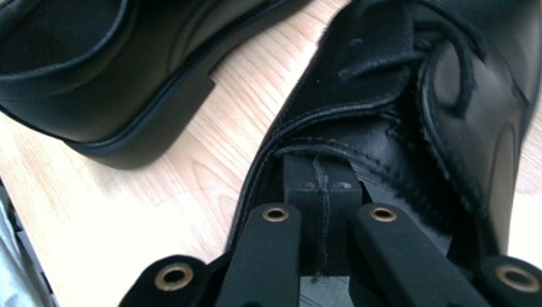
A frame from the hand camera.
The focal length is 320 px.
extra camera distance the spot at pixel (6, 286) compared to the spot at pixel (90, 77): 9cm.
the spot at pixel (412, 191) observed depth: 9cm.
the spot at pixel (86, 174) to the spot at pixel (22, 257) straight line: 9cm.
